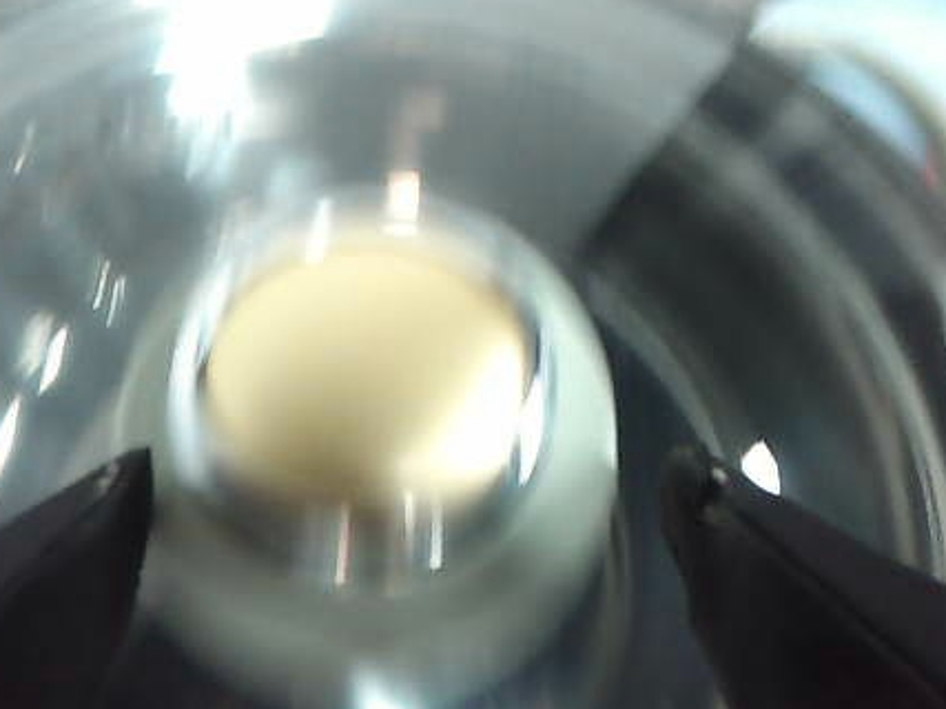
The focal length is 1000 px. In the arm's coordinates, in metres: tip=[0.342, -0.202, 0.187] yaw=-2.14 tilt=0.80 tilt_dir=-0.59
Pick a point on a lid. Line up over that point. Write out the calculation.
Lid: at (7, 291)
Going straight down, the gripper lands at: (410, 479)
Offset right in the image ≈ -0.080 m
Offset up in the image ≈ 0.053 m
Image right, in the arm's axes = (cos(yaw), sin(yaw)) = (cos(-2.14), sin(-2.14)) = (-0.539, -0.842)
Image up, in the arm's axes = (-sin(yaw), cos(yaw)) = (0.842, -0.539)
Move = offset right * image right + offset up * image up = -0.080 * (-0.539, -0.842) + 0.053 * (0.842, -0.539) = (0.088, 0.039) m
New position = tip + move = (0.342, -0.202) + (0.088, 0.039) = (0.430, -0.163) m
Distance to move = sqrt(0.088^2 + 0.039^2) = 0.096 m
Lined up to begin with (within 0.02 m)? 0.096 >= 0.02, so no
